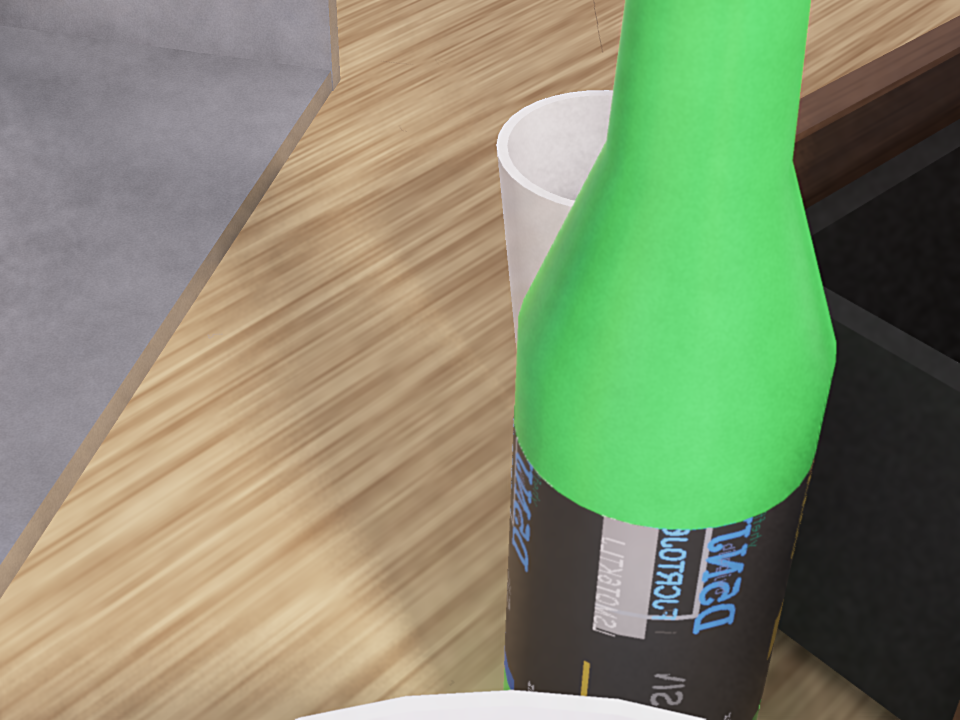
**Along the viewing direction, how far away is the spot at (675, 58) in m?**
0.229 m

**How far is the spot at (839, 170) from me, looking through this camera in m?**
0.361 m

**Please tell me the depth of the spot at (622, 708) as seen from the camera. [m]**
0.240 m

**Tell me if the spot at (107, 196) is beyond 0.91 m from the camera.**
no

